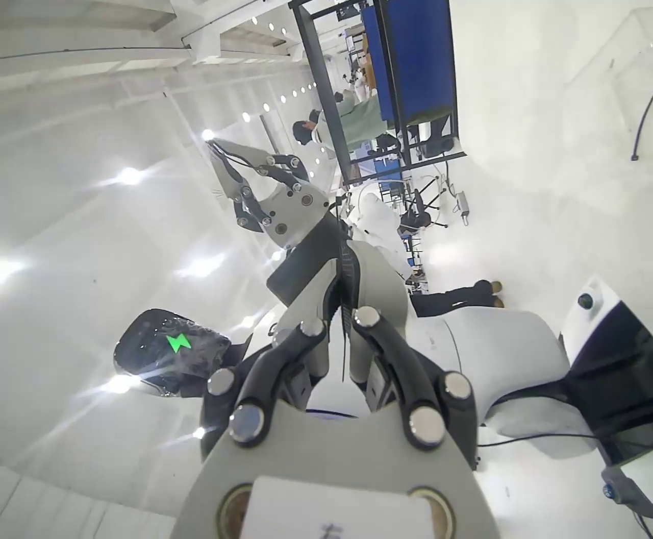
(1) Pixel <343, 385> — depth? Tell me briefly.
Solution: The estimated depth of pixel <343, 385> from the camera is 0.42 meters.
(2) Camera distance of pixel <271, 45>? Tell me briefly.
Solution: Along the camera's viewing axis, pixel <271, 45> is 5.48 meters out.
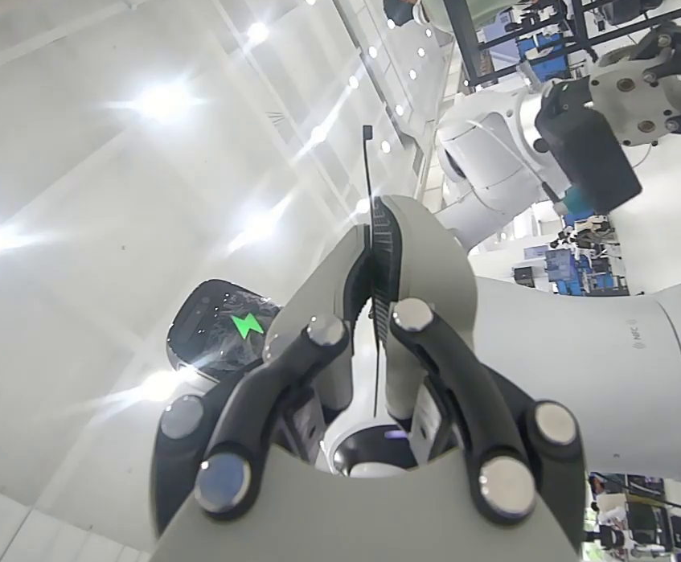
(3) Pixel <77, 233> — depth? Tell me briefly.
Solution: The estimated depth of pixel <77, 233> from the camera is 2.84 meters.
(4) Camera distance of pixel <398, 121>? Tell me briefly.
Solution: Along the camera's viewing axis, pixel <398, 121> is 5.95 meters out.
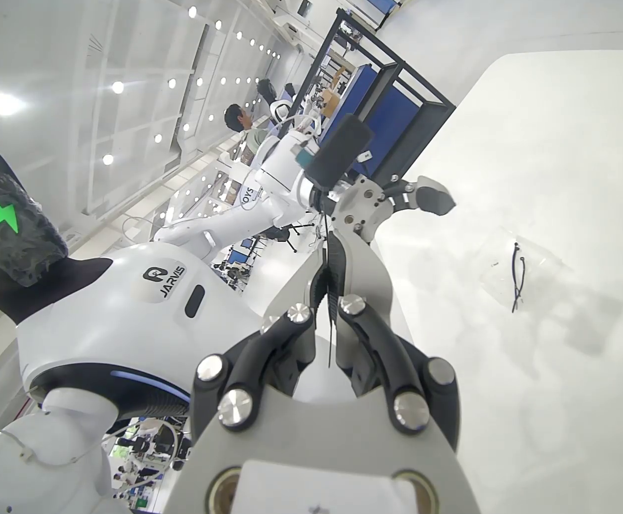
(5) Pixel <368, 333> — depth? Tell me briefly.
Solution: The estimated depth of pixel <368, 333> from the camera is 0.08 meters.
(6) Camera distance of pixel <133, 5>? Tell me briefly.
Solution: Along the camera's viewing axis, pixel <133, 5> is 2.61 meters out.
